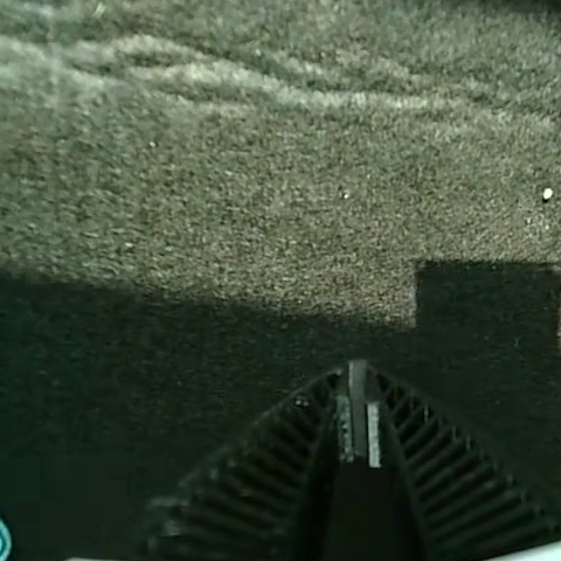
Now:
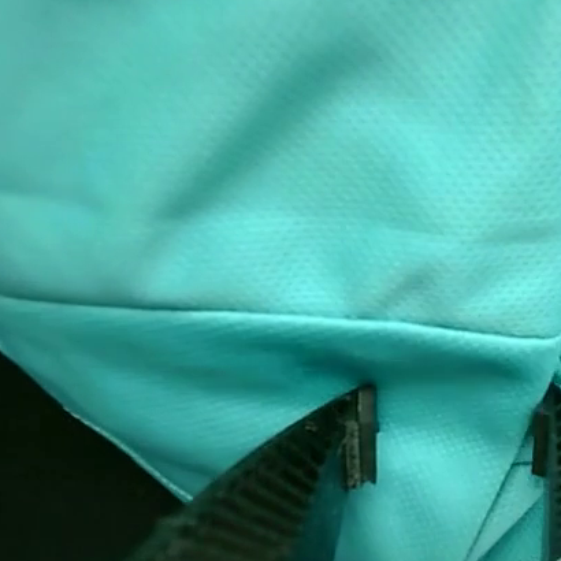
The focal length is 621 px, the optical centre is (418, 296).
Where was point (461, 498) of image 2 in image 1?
out of view
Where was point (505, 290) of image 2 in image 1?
out of view
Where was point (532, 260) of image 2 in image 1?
out of view
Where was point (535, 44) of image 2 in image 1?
out of view
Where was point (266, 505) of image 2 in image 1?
on the gripper
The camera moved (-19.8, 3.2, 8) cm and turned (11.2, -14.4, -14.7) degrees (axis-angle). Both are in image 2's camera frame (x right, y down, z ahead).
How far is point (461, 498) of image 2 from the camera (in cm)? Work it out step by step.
Match in image 1: out of view, so can't triangulate
Depth ≈ 12.9 cm
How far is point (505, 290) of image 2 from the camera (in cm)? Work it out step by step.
Match in image 1: out of view, so can't triangulate
Depth ≈ 11.7 cm
